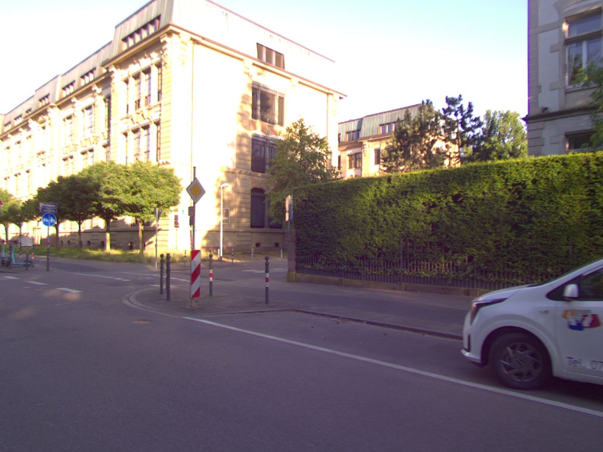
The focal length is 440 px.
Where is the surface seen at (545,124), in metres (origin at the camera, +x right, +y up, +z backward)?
(8.51, 3.45, -14.94)

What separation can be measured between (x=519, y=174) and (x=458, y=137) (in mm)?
4958

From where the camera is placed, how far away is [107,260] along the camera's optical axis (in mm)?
24027

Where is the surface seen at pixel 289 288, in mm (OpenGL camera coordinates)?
(-282, -1530, -10966)

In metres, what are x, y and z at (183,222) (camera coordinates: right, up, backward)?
(-8.87, 0.24, -33.64)

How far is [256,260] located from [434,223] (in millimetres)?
17002

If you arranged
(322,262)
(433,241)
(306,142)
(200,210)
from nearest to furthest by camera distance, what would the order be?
(433,241)
(322,262)
(200,210)
(306,142)

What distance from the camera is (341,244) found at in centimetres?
1358

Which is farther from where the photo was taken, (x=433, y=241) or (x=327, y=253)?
(x=327, y=253)

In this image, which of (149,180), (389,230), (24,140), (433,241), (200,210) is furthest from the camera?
(24,140)

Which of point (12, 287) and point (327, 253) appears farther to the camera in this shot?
point (327, 253)

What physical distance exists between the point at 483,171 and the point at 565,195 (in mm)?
1931

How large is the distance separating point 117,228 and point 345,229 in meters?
30.9

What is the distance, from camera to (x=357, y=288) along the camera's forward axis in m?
10.7

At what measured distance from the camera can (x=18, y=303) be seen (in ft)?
28.0

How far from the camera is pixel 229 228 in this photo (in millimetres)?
36801

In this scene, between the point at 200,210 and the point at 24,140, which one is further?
the point at 24,140

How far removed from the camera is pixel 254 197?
3911 centimetres

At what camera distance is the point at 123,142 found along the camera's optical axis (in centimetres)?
3911

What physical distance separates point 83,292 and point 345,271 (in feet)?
23.3

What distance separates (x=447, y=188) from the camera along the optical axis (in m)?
11.4

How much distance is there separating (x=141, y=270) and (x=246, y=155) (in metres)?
21.2

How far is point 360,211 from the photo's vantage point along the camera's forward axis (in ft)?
42.8
